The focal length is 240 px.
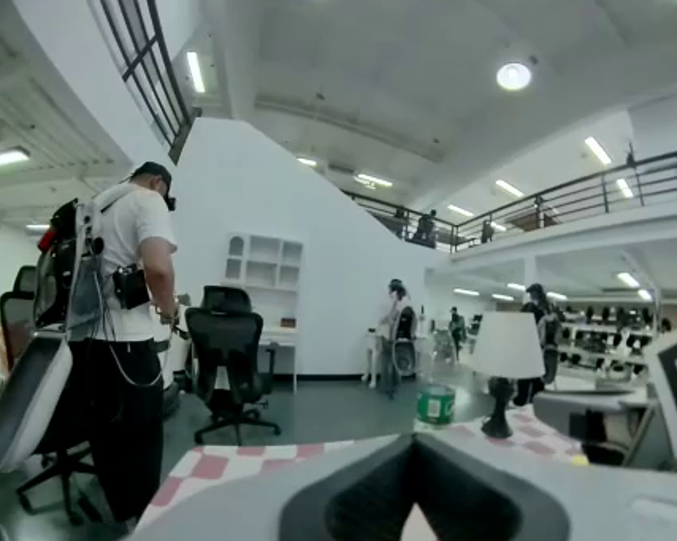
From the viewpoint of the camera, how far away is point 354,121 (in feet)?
18.64

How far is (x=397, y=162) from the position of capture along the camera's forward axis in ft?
22.11

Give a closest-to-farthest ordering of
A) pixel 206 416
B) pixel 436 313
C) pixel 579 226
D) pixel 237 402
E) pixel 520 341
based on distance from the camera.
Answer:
pixel 520 341 < pixel 237 402 < pixel 206 416 < pixel 579 226 < pixel 436 313

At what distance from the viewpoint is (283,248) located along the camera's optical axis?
118.30 inches

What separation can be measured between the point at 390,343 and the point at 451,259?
3.51 meters

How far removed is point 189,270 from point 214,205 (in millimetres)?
822

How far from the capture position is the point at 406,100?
468.3cm

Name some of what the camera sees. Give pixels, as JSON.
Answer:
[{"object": "standing person", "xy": [119, 341]}]

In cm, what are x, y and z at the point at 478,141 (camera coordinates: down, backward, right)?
(-312.6, -469.6, 296.8)

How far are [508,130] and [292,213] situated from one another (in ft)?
14.67

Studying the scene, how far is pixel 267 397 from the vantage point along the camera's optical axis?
232.0 centimetres

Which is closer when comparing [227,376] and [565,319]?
[227,376]

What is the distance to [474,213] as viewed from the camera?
7531 millimetres

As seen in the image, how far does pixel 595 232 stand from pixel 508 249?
1.61 meters

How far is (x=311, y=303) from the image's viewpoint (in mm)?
3047

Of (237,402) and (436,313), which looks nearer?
(237,402)

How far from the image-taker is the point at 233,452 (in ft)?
1.34

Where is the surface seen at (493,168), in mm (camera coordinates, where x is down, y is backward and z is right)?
(-2390, -4419, 3200)
